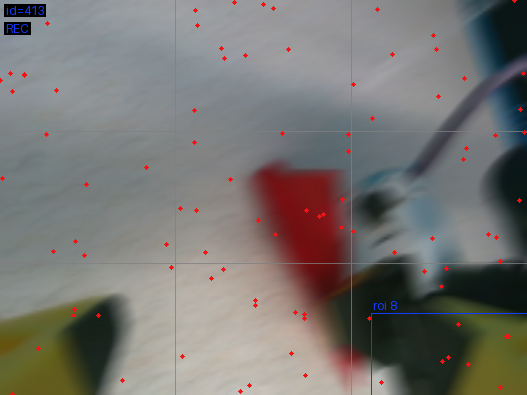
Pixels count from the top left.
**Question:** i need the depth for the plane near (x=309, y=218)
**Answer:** 28.8 cm

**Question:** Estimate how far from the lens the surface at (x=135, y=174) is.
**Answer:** 23.2 cm

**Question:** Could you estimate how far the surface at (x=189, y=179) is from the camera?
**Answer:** 25.1 cm

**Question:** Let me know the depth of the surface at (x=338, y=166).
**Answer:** 33.9 cm

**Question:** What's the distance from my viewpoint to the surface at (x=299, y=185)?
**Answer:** 29.2 cm

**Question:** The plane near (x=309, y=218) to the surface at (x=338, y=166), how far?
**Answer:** 8.2 cm

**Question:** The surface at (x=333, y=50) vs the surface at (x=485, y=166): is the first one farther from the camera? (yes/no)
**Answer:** no

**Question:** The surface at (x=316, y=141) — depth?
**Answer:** 33.1 cm

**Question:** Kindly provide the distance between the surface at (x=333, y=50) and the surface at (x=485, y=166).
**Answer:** 31.8 cm

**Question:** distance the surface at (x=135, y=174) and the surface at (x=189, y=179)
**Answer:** 4.0 cm

